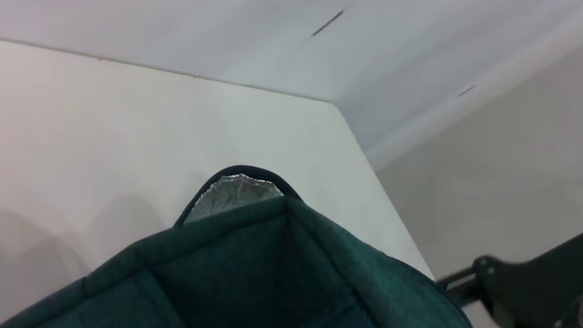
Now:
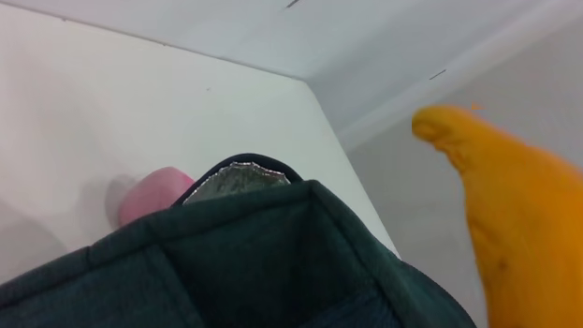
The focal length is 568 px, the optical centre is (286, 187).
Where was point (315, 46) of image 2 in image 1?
[342, 69]
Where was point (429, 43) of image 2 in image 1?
[458, 61]
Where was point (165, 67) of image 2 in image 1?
[195, 98]
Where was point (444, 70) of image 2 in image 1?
[475, 86]
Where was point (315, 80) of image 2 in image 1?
[343, 101]
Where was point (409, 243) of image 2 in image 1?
[444, 259]
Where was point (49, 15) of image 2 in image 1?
[84, 56]
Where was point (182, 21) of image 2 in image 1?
[211, 54]
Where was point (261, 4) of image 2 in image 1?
[286, 34]
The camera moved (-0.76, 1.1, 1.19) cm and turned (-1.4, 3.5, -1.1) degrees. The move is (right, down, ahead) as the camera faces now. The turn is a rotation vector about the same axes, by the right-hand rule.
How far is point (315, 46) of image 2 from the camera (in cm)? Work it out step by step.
In image 1: (342, 69)
Lens distortion: small
With the camera's turn undone = (342, 69) rotated by (1.4, -3.5, 1.1) degrees = (310, 56)
Disparity in y = 56 − 46 = 10 px
Pixels from centre = 56 − 187 = -131 px
Depth = (focal length × move down − pixels from centre × move ahead) ÷ disparity = (568 × 1.1 − (-131) × 1.19) ÷ 10 = (624.8 − (-155.89)) ÷ 10 = 780.69 ÷ 10 = 78.1 cm
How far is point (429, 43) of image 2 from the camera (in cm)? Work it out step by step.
In image 1: (458, 61)
Lens distortion: small
With the camera's turn undone = (458, 61) rotated by (1.4, -3.5, 1.1) degrees = (424, 52)
Disparity in y = 52 − 43 = 9 px, too small to triangulate
Estimated depth ≈ 100.1 cm
